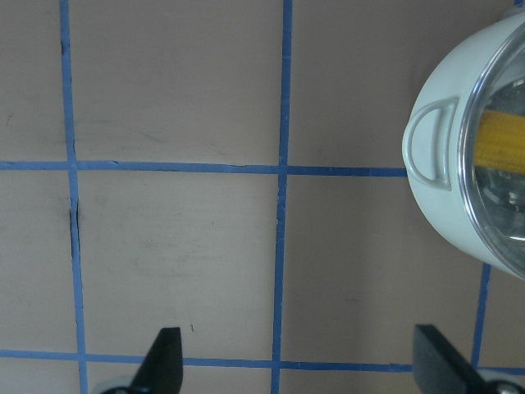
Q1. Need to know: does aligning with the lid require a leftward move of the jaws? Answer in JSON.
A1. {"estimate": false}

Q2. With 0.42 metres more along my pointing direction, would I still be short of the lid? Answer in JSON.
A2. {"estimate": false}

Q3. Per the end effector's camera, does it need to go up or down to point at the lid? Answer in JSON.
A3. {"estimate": "up"}

